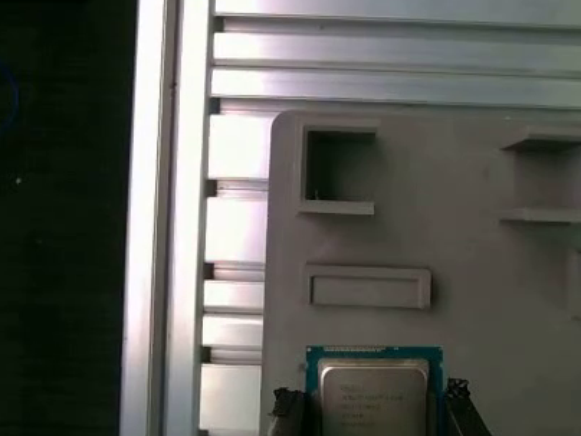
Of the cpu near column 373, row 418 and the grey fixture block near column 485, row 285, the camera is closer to the cpu.
